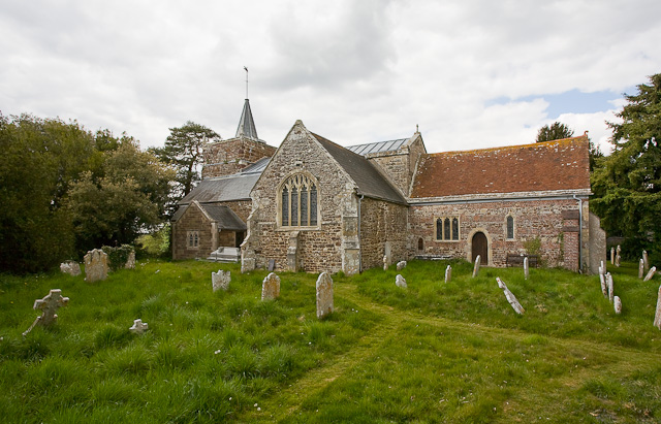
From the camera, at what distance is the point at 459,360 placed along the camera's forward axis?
6520mm

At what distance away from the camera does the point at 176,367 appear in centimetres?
541

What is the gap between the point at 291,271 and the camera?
16500 millimetres

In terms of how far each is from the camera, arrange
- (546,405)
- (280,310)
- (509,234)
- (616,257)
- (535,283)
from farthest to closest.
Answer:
(616,257) > (509,234) > (535,283) > (280,310) > (546,405)

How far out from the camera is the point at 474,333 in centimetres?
816

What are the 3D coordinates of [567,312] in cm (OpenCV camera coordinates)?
(607, 257, 933)

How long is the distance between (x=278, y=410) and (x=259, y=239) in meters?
13.4

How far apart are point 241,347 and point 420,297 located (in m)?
6.14

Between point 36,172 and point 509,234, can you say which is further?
point 509,234

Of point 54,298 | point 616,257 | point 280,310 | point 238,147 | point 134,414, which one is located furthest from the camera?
point 238,147

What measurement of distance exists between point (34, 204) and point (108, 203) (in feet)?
24.9

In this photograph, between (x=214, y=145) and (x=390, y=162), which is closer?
(x=390, y=162)

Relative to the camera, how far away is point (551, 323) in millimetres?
8805

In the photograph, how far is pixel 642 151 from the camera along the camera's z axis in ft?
71.8

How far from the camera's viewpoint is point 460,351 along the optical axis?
22.7 feet

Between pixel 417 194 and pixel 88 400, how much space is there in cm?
1822

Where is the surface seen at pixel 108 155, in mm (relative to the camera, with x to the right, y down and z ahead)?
(-14741, -3780, 24219)

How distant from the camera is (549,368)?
6.37 metres

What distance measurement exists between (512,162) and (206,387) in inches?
769

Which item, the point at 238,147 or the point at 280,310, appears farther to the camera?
the point at 238,147

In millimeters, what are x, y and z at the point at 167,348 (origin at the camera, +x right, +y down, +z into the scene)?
(-2573, 2157, 5758)

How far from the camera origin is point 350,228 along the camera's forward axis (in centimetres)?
1574

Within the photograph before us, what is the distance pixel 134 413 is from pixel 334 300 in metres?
6.49
